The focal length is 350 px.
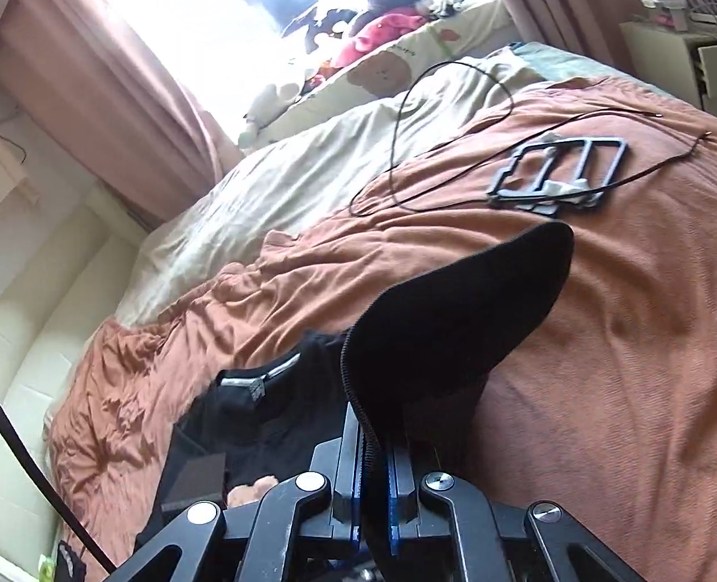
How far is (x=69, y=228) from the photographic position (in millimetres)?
1169

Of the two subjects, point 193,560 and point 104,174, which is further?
point 104,174

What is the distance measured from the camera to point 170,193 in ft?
4.39

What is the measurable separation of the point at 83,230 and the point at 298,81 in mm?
1086

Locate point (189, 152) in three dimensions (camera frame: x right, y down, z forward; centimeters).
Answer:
(-64.6, -54.1, 120.9)

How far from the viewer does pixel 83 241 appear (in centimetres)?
120.2

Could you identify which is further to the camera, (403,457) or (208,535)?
(403,457)

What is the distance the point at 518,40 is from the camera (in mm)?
888

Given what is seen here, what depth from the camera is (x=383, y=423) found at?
0.332 feet

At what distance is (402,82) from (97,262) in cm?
137.2

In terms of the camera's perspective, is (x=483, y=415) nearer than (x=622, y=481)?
No

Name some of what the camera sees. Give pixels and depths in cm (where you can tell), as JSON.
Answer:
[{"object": "black garment", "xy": [462, 310]}, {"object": "cloth", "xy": [274, 414], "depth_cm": 28.9}, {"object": "orange bedspread", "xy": [662, 340]}, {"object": "cream sheet", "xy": [292, 180]}]

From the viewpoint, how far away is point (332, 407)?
10.56 inches

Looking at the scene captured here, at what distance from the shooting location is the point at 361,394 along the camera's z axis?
0.326 feet

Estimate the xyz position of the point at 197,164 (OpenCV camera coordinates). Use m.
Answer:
(-0.623, -0.502, 1.246)

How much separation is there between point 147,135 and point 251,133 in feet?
1.43

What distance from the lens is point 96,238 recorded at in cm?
125.6

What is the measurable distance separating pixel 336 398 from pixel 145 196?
1.49m
